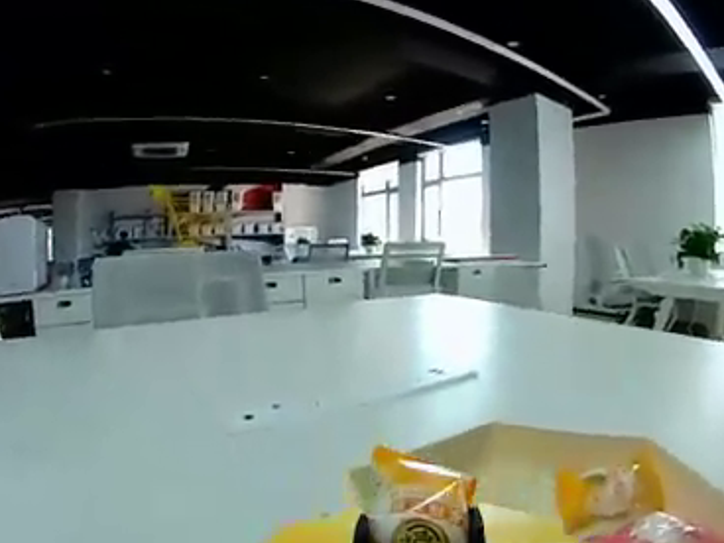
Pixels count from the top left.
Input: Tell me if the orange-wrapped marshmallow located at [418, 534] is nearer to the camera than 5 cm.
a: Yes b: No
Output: b
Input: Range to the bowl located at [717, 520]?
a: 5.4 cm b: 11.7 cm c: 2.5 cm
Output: b
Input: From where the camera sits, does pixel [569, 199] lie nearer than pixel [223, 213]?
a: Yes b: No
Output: a
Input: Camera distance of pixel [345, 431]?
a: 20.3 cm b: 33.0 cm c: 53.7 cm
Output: b
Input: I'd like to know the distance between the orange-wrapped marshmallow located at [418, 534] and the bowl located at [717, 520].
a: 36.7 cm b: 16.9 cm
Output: b
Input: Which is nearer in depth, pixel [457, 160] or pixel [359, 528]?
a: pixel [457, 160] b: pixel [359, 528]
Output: b
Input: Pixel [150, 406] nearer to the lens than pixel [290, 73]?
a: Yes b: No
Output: a
